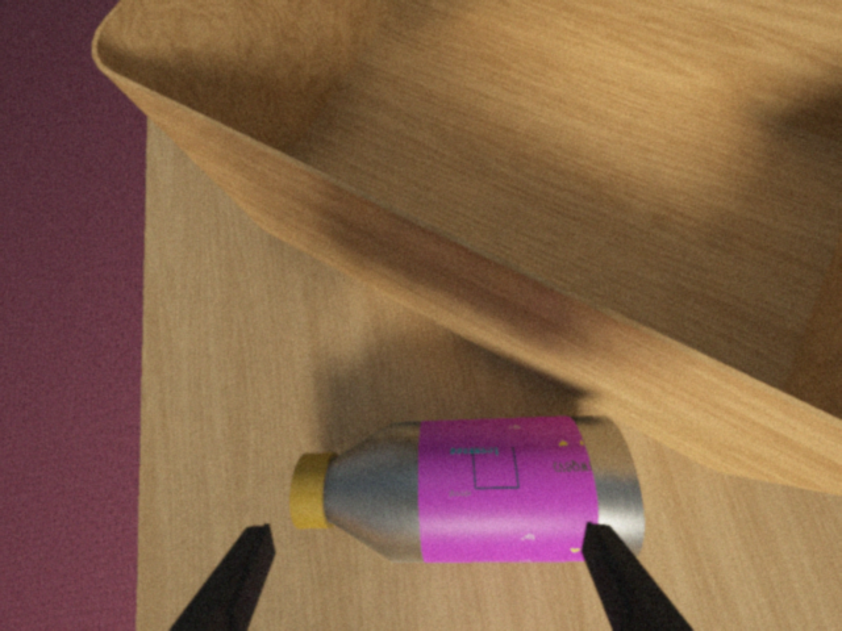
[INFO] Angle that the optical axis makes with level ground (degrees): 74°
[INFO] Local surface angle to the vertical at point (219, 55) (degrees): 0°
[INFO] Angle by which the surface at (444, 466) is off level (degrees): 24°
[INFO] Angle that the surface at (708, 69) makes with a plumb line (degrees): 0°
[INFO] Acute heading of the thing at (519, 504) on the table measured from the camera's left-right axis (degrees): 2°
